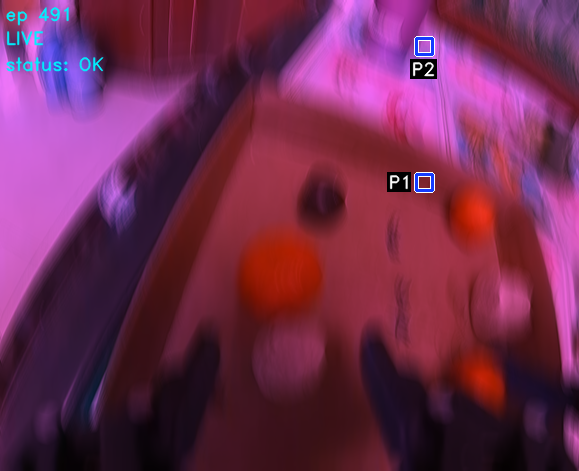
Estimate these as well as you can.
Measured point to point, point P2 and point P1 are 12.3 in apart.
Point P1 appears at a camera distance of 8.1 in.
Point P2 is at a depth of 15.4 in.
